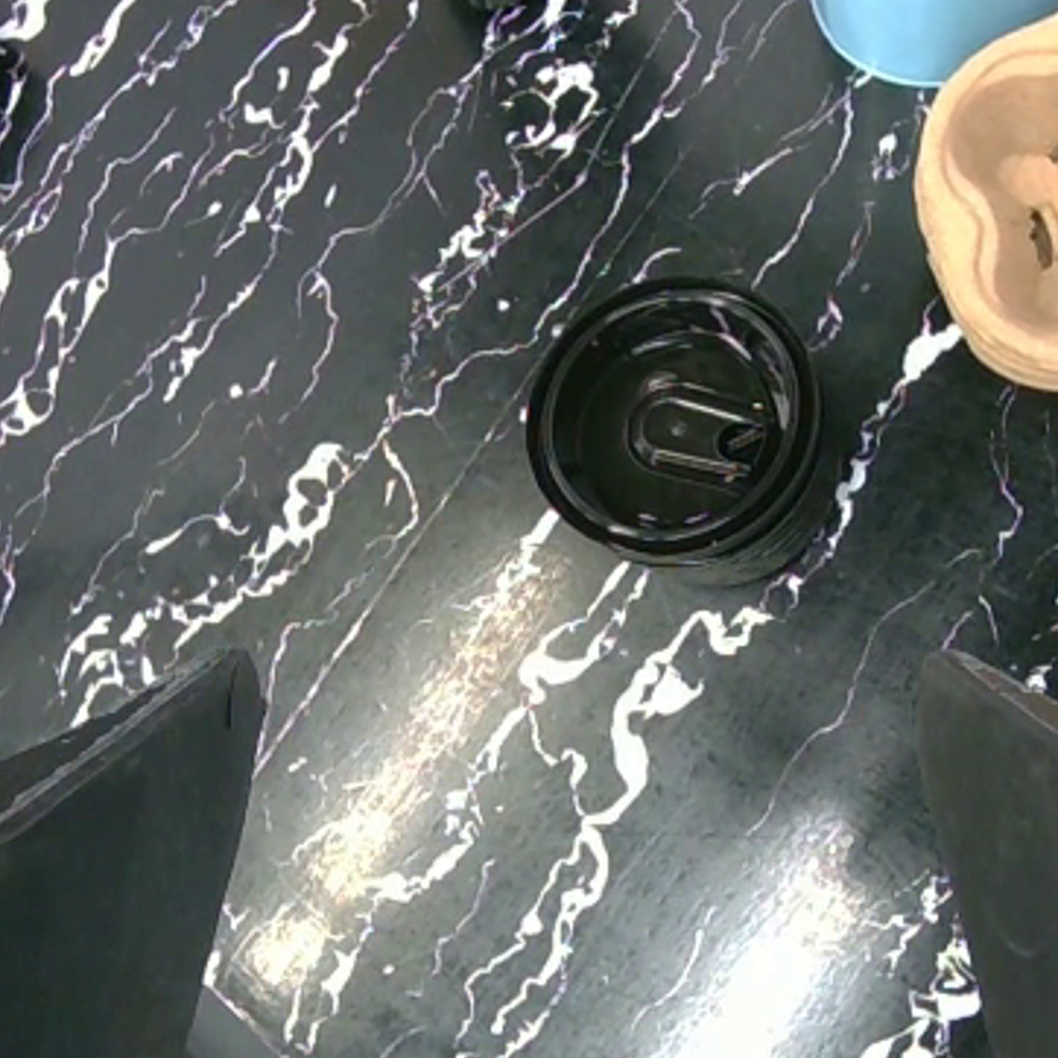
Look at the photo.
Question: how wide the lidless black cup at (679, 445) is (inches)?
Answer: 3.6 in

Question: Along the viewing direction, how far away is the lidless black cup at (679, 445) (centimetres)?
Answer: 35.7 cm

